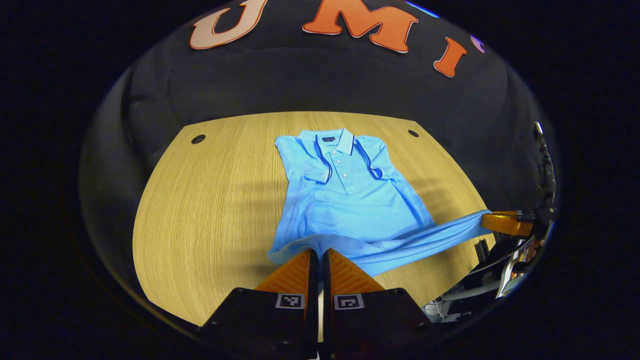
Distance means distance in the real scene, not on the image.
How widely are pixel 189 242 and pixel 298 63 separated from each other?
613 millimetres

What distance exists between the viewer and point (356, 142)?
1.444ft

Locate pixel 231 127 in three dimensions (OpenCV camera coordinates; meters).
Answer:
(-0.313, -0.225, 0.475)

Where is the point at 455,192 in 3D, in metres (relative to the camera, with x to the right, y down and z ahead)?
(0.433, 0.033, 0.375)

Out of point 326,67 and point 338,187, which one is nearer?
point 338,187

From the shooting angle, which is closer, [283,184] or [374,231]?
[374,231]

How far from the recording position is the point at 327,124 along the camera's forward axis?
53.5 cm

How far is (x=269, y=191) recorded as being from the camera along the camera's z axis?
0.318m

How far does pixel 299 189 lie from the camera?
312 mm

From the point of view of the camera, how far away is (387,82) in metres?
0.459

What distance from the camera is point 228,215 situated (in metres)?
0.267

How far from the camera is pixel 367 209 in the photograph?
309 mm

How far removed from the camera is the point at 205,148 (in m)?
0.388

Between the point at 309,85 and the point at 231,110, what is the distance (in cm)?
31.4

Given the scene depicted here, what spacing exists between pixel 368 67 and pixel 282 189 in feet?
1.763

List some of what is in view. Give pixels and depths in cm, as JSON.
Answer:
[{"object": "light blue polo shirt", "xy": [350, 200], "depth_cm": 31.8}, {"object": "wooden table", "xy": [210, 200], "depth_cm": 28.0}]

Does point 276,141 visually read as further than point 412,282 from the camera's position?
Yes

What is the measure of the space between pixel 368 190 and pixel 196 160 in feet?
1.533
